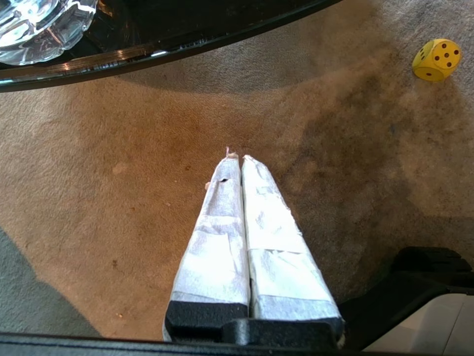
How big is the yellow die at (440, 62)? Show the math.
True size ≈ 6.3 cm
Edges: (422, 48), (452, 72)
Apparent size = √((452 − 422)² + (72 − 48)²) = 38 px
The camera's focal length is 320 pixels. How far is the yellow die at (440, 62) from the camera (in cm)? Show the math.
Distance = focal length × true size / apparent size = 320 × 6.3 / 38 = 53.1 cm
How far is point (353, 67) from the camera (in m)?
0.582
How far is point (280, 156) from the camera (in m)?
0.589
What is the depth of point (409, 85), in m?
0.580
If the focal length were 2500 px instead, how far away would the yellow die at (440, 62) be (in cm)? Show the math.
Distance = focal length × true size / apparent size = 2500 × 6.3 / 38 = 414.5 cm
